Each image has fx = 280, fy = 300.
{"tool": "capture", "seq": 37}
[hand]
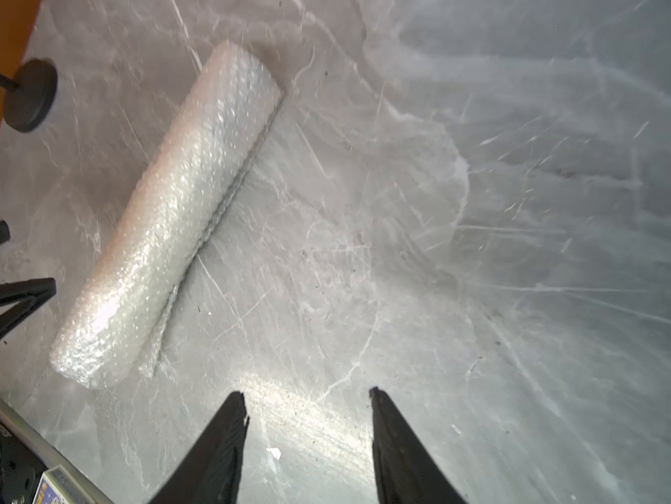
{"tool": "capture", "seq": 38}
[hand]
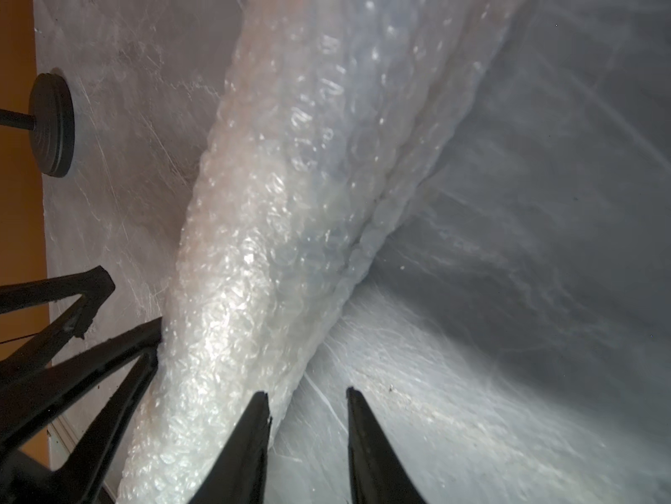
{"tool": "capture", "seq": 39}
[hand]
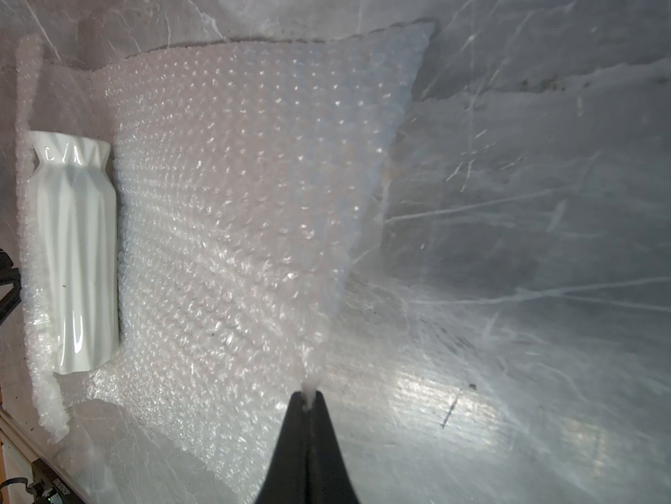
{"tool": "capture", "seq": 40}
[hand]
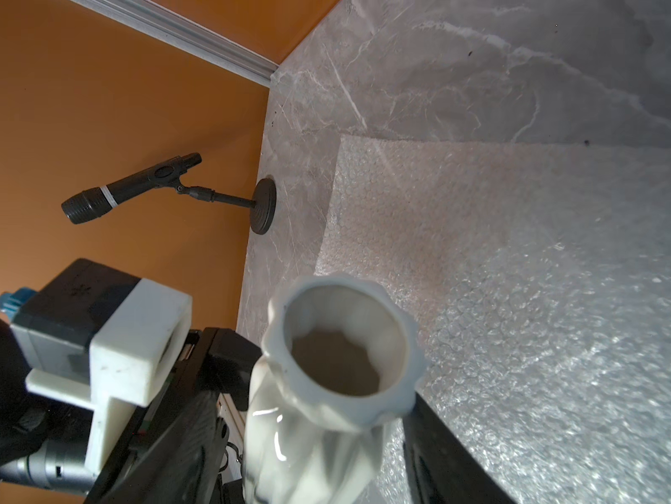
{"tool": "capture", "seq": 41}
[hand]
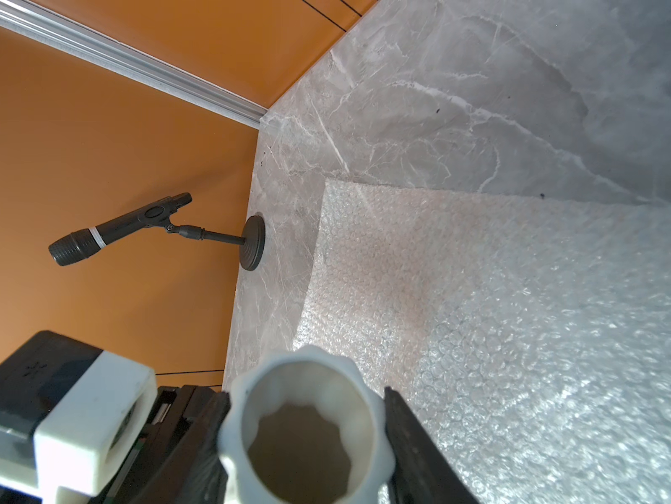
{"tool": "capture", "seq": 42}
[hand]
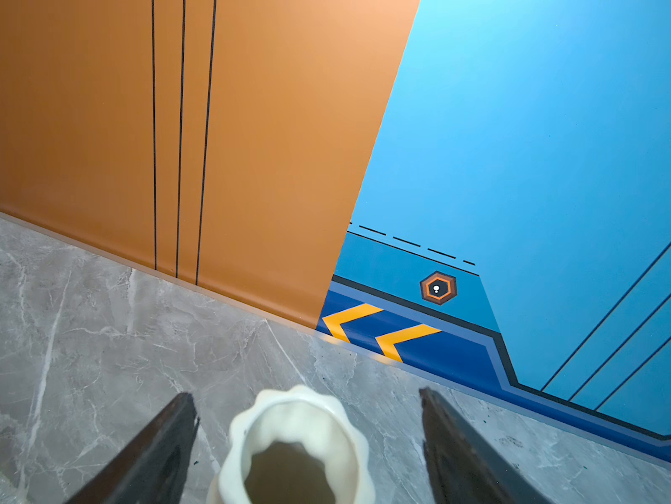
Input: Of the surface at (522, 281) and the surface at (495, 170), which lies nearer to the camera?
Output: surface at (495, 170)
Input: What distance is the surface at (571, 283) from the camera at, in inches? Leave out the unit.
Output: 14.1
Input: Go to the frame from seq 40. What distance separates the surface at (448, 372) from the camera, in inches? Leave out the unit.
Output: 9.4
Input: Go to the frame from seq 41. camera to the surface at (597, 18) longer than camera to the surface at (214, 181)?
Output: no
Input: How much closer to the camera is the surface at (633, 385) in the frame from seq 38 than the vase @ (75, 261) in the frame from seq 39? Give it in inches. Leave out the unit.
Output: 4.1
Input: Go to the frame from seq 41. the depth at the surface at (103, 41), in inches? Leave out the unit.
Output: 20.4
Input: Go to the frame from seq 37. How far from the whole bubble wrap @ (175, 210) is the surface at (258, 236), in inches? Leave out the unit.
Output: 3.1
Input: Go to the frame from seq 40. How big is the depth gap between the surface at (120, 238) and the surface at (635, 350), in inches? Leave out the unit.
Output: 15.7
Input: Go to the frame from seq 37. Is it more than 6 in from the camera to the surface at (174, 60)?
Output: yes
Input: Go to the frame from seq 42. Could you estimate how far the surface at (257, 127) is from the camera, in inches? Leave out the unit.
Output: 12.7
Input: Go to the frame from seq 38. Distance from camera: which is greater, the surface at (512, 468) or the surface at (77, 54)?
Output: surface at (77, 54)
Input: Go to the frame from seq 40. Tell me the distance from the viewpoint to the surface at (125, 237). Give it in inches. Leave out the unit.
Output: 22.2
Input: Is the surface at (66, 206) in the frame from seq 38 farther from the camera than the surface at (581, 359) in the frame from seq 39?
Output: yes
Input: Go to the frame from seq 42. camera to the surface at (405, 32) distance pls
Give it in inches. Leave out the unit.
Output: 10.8
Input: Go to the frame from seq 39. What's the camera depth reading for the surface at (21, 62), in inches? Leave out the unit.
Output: 11.8
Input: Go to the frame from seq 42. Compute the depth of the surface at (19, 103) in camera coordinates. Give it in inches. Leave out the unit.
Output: 13.6
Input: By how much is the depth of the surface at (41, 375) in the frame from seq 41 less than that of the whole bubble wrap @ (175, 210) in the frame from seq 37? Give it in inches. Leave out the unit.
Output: 6.4
